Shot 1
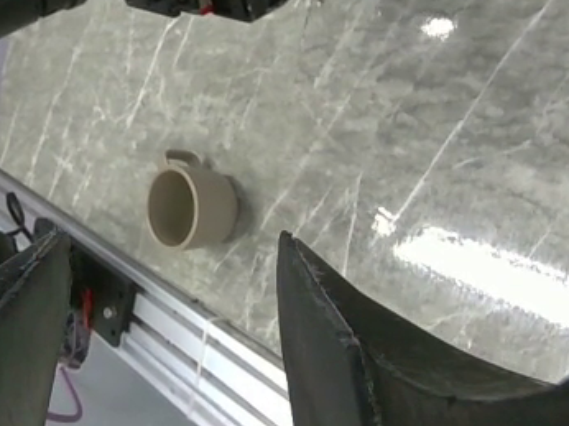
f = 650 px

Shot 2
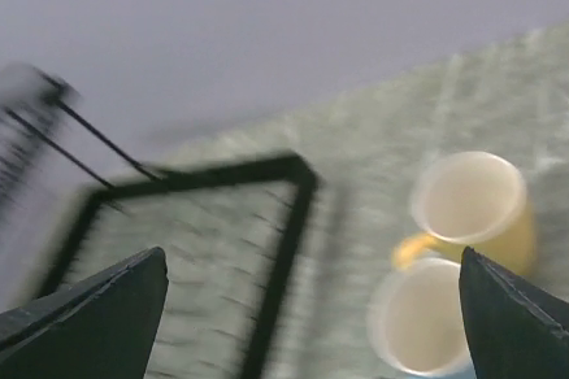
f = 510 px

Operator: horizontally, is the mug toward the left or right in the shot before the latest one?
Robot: left
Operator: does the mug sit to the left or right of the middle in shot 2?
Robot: right
